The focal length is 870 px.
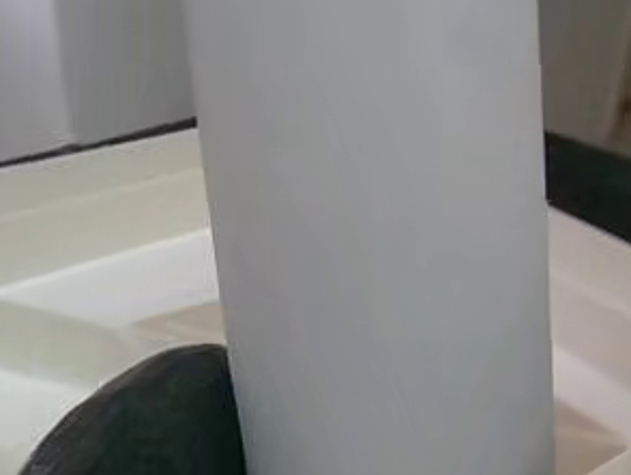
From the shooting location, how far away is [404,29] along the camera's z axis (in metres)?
0.076

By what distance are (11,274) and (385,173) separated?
327mm

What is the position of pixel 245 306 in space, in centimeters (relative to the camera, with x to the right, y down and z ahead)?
(-0.7, 0.7, 8.6)

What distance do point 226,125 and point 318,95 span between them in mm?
10

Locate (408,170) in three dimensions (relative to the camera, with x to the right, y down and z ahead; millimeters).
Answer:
(8, -6, 77)

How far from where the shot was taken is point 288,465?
0.279 feet

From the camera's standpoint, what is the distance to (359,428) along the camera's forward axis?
0.081 meters

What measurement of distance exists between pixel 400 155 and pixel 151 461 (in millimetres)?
33

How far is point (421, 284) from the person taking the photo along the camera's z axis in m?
0.079

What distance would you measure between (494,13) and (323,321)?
0.032m

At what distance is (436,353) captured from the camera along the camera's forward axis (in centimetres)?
8.0

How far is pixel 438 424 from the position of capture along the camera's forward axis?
8.1 cm

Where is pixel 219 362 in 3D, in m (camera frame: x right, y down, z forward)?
(-0.010, 0.013, 0.092)

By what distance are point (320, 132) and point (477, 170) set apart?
0.015 meters

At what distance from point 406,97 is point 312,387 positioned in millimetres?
28

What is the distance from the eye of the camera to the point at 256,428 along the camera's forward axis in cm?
8.7

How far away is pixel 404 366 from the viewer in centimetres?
8.0

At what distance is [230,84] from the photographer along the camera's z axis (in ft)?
0.266
